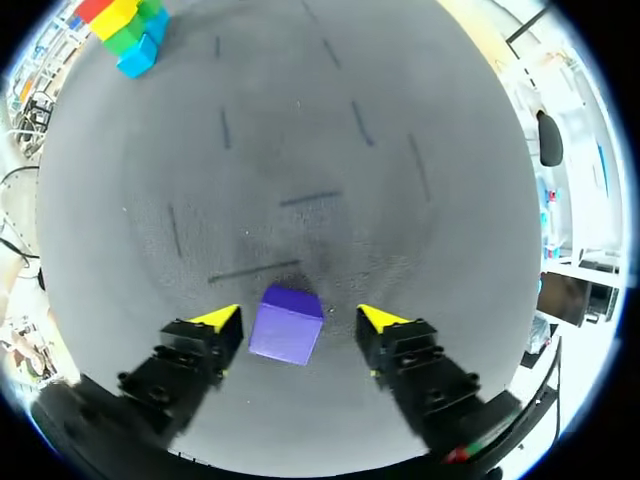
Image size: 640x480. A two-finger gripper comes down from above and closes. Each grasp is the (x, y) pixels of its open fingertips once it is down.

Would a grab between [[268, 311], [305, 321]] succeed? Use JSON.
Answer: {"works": false, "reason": "too_narrow"}

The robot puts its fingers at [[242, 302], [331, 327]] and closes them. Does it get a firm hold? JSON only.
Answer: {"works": true}

